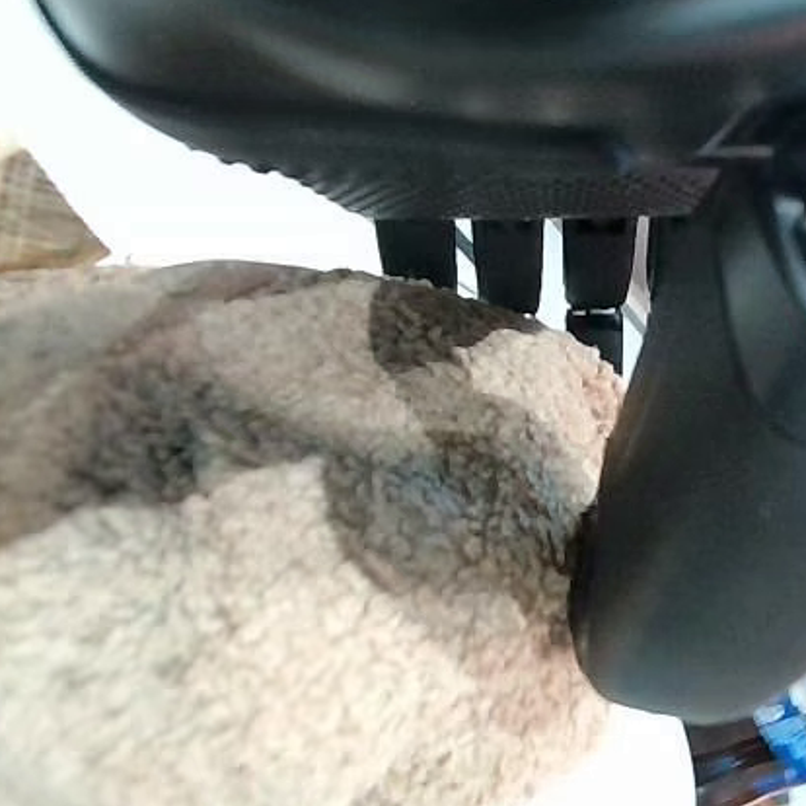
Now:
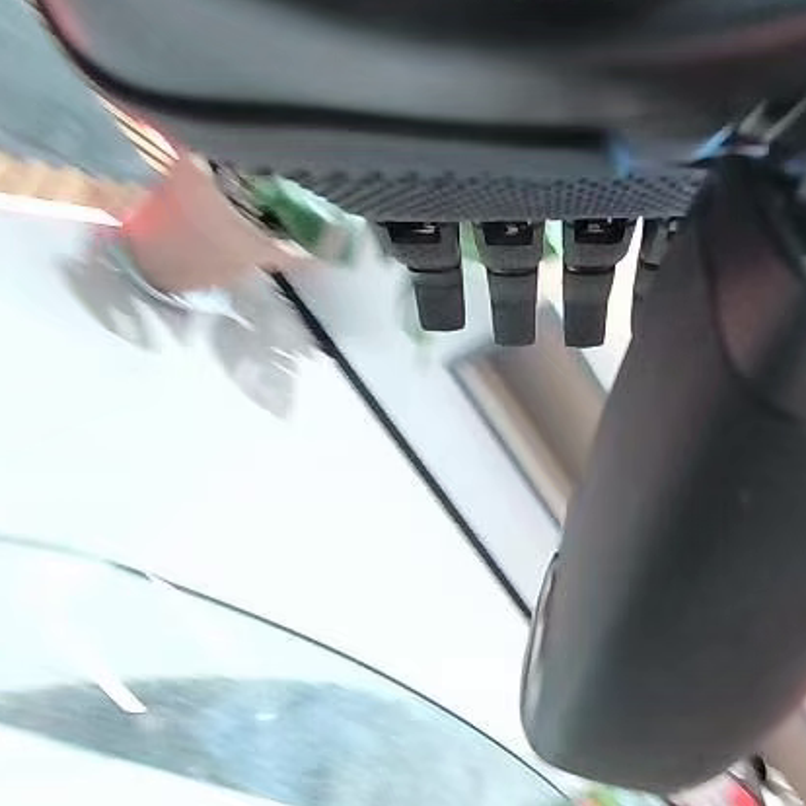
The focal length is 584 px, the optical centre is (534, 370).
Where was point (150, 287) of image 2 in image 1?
hidden
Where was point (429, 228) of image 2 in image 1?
on the gripper
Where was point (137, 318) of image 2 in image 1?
hidden
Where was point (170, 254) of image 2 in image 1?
hidden
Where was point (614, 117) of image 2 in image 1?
on the gripper
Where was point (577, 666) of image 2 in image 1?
on the gripper
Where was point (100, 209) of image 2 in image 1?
out of view
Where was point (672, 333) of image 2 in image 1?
on the gripper
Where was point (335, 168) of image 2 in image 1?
on the gripper
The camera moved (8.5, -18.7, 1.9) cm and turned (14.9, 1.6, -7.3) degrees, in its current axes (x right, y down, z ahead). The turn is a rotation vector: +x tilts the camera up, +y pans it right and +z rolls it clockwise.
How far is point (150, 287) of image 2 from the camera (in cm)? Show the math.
In image 1: hidden, so can't triangulate
Estimated depth ≈ 104.8 cm
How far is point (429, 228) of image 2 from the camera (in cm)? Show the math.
In image 1: it moves with the camera, so can't triangulate
Estimated depth ≈ 12.7 cm
